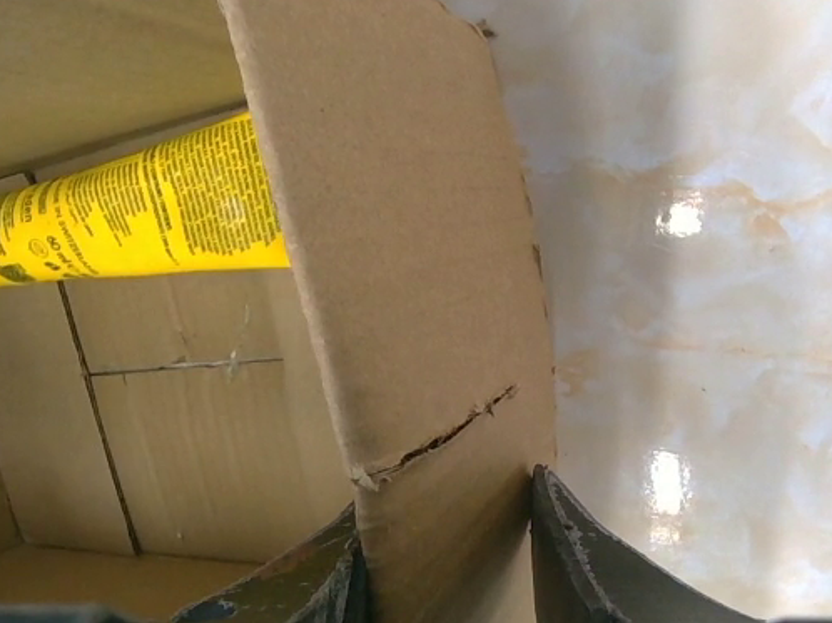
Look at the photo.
Q: Using the box at 157,431 as the origin, is the yellow bottle at 179,206 up or down along the image's vertical axis?
A: Up
Q: From the camera's view, is my hand to the right of the box at 157,431?
A: Yep
Q: Is the yellow bottle at 179,206 offset to the left relative to the end effector?
A: Yep
Q: Is a 3 cm forward movement of the gripper going to overshoot the yellow bottle at 179,206 with the fingertips?
A: Nope
